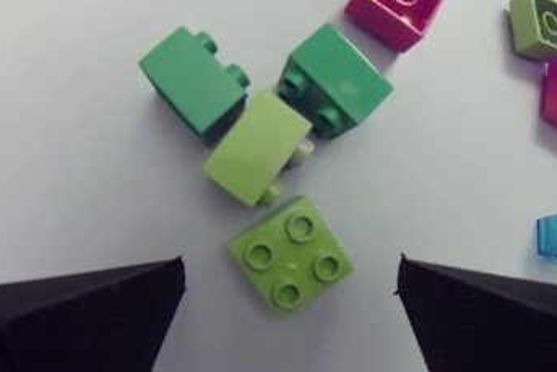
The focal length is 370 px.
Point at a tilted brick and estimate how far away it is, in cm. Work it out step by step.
Location: (259, 148)
Edge pixels: (231, 192), (292, 110)
Size in the image = √((292 − 231)² + (192 − 110)²) = 102 px
True size ≈ 3.1 cm
Distance = focal length × true size / size in the image = 370 × 3.1 / 102 = 11.2 cm
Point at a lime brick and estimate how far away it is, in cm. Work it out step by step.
Location: (291, 252)
Edge pixels: (264, 218), (316, 295)
Size in the image = √((316 − 264)² + (295 − 218)²) = 93 px
True size ≈ 3.2 cm
Distance = focal length × true size / size in the image = 370 × 3.2 / 93 = 12.7 cm
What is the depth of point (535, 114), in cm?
16.1
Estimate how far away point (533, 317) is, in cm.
4.7
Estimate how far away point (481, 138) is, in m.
0.154
